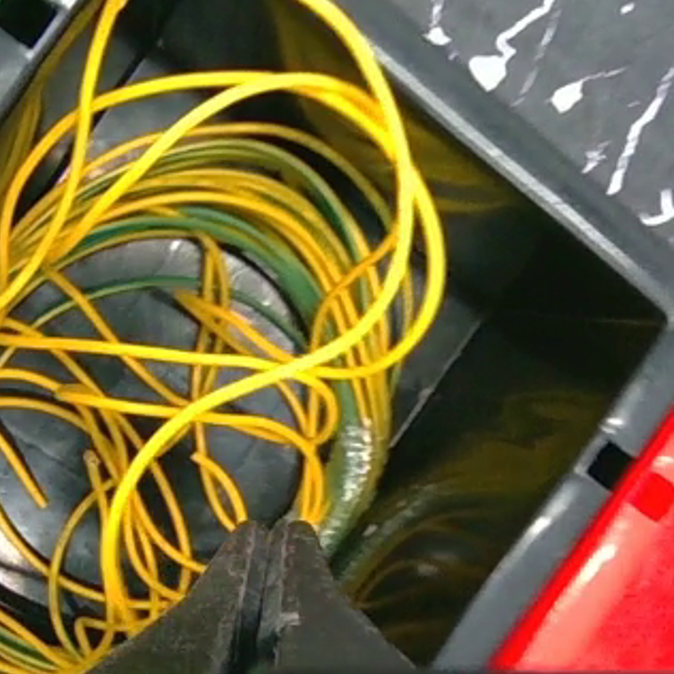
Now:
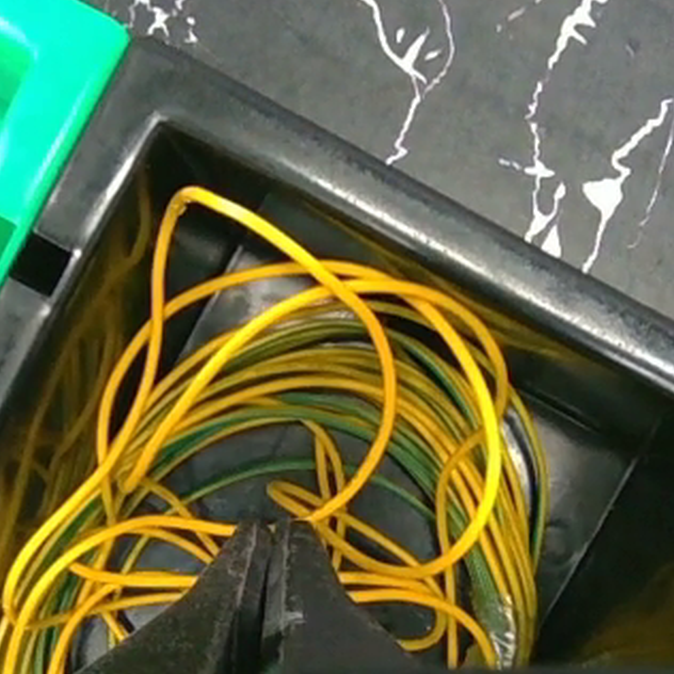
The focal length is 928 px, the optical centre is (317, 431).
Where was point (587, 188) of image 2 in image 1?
[474, 62]
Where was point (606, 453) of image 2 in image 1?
[459, 304]
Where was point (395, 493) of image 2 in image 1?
[273, 315]
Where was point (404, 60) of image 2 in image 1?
out of view
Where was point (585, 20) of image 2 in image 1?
out of view
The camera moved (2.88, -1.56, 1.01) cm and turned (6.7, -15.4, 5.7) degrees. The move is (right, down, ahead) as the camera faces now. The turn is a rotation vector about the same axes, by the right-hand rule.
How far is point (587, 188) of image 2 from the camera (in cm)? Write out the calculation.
Match in image 1: (474, 62)
Lens distortion: small
Without the rotation = (474, 62) rotated by (-6.7, 15.4, -5.7) degrees = (702, 132)
Parallax in x = 702 − 587 = 115 px
Pixels from centre = 702 − 317 = 385 px
Depth = (focal length × move right − pixels from centre × move ahead) / parallax = (928 × 2.88 − 385 × 1.01) / 115 = (2672.64 − 388.85) / 115 = 2283.79 / 115 = 19.9 cm
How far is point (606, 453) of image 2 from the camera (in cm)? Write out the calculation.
Match in image 1: (459, 304)
Lens distortion: small
Without the rotation = (459, 304) rotated by (-6.7, 15.4, -5.7) degrees = (720, 381)
Parallax in x = 720 − 606 = 114 px
Pixels from centre = 720 − 317 = 403 px
Depth = (focal length × move right − pixels from centre × move ahead) / parallax = (928 × 2.88 − 403 × 1.01) / 114 = (2672.64 − 407.03) / 114 = 2265.61 / 114 = 19.9 cm
